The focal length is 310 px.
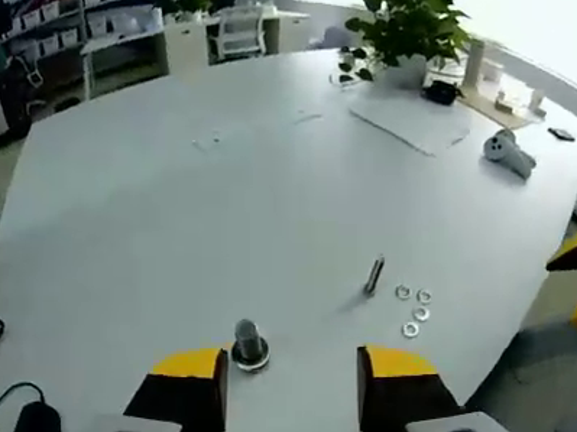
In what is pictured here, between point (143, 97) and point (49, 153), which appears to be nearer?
point (49, 153)

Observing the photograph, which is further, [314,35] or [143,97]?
[314,35]

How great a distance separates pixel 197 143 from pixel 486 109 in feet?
3.18

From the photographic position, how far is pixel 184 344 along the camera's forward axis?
0.952 feet

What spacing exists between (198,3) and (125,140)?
136.67 inches

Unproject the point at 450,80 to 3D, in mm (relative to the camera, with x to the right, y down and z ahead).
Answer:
(699, -584, 1091)

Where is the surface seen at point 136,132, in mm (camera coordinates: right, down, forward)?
(-363, -201, 649)

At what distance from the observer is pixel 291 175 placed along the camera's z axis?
517 mm

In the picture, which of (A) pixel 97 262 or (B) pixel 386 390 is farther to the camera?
(A) pixel 97 262

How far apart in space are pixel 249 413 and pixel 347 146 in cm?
50.9

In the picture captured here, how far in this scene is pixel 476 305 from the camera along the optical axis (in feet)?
1.07

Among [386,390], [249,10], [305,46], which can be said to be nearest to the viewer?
[386,390]

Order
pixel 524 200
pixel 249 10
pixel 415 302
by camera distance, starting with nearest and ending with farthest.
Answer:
pixel 415 302
pixel 524 200
pixel 249 10

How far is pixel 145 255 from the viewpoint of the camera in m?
0.38

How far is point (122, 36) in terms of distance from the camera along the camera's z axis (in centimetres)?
255.3

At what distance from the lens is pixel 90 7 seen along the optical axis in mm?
3816

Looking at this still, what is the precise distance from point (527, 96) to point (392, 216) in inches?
58.33

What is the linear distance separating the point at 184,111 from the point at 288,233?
502 mm

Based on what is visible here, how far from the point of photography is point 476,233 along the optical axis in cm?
42.2

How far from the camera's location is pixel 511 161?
1.857ft

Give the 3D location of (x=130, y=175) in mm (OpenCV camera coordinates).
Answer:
(-295, -76, 515)

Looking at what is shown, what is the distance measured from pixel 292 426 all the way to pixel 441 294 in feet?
0.78

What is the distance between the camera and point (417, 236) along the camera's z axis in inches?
16.38
